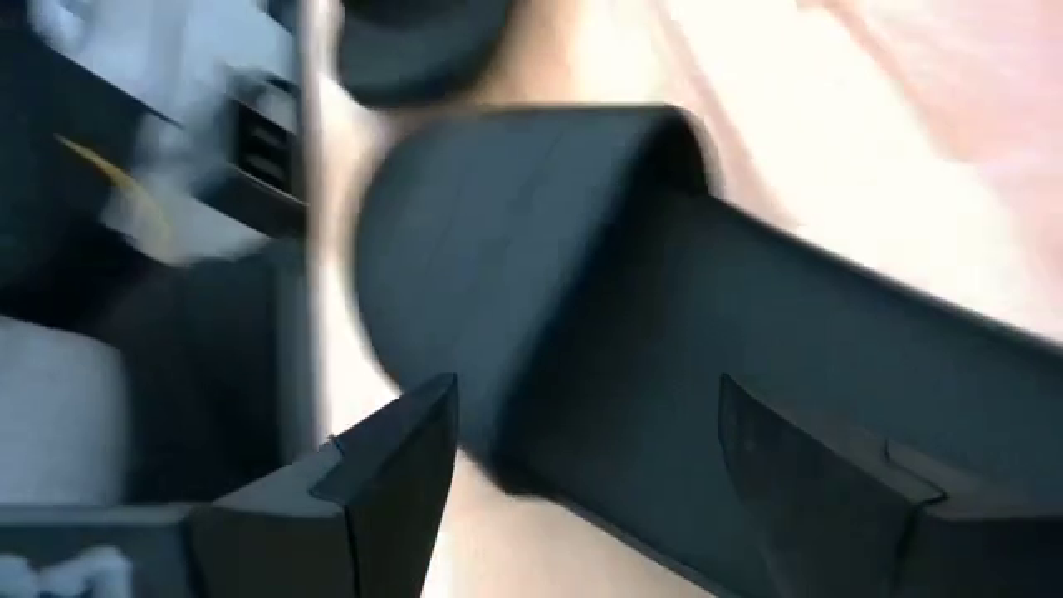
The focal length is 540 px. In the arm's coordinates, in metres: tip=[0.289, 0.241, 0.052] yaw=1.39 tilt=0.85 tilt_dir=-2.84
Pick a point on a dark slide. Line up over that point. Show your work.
Dark slide: pixel (570, 281)
Spot straight below the gripper: (639, 418)
Gap right in the picture: about -0.006 m
Gap up in the picture: about 0.029 m
Picture right, in the arm's axes = (cos(yaw), sin(yaw)) = (cos(1.39), sin(1.39)) = (0.180, 0.984)
Picture up, in the arm's axes = (-sin(yaw), cos(yaw)) = (-0.984, 0.180)
Move = gap right * picture right + gap up * picture up = -0.006 * (0.180, 0.984) + 0.029 * (-0.984, 0.180) = (-0.030, -0.001) m
Goal = tip + move = (0.289, 0.241) + (-0.030, -0.001) = (0.259, 0.240) m
Length of the move = sqrt((-0.030)^2 + (-0.001)^2) = 0.030 m
Lined up before moving (within 0.02 m)? 0.030 >= 0.02, so no
